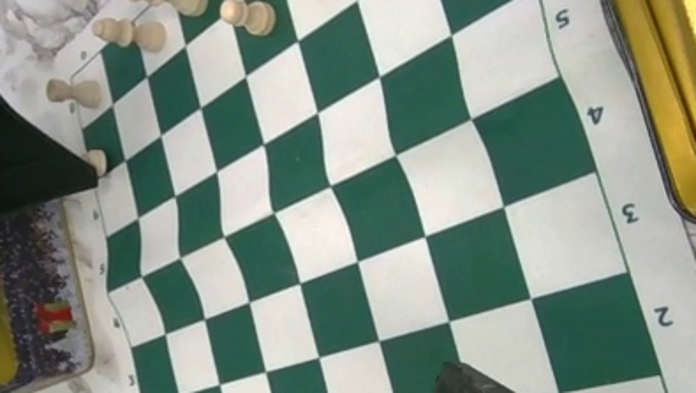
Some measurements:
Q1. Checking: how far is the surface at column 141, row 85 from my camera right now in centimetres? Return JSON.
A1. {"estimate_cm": 44.9}

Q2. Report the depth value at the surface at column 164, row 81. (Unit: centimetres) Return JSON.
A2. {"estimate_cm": 43.7}

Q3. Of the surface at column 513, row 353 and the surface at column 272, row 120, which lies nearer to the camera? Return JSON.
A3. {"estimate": "surface at column 513, row 353"}

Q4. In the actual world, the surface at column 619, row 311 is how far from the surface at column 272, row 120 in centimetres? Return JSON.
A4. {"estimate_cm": 18.5}

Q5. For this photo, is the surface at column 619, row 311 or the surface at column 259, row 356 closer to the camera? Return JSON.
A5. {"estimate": "surface at column 619, row 311"}

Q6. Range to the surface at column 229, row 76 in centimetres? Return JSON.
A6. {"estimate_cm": 40.4}

